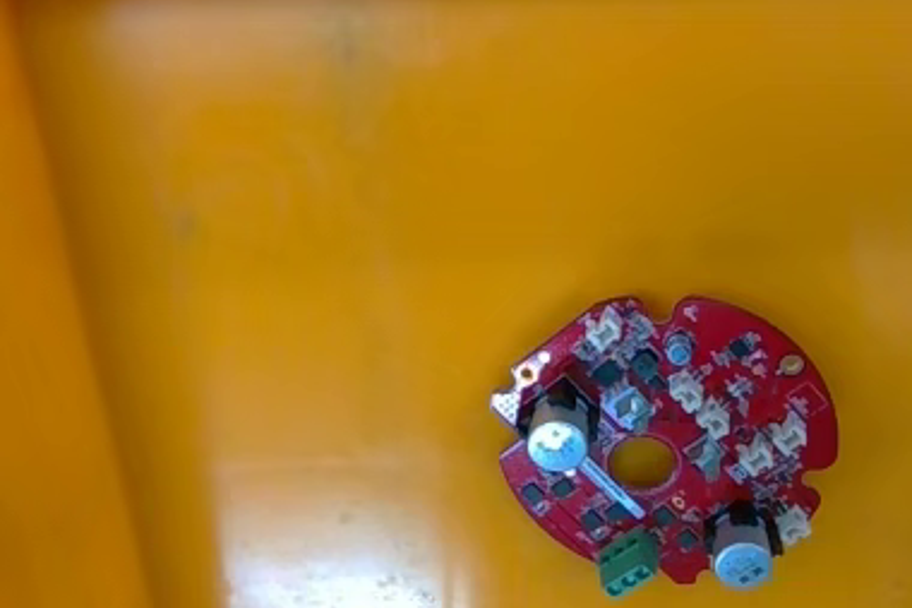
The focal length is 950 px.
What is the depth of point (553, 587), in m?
0.285
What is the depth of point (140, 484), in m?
0.266
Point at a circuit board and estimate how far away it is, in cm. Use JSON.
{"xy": [733, 402], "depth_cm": 25.0}
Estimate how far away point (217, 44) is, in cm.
22.3
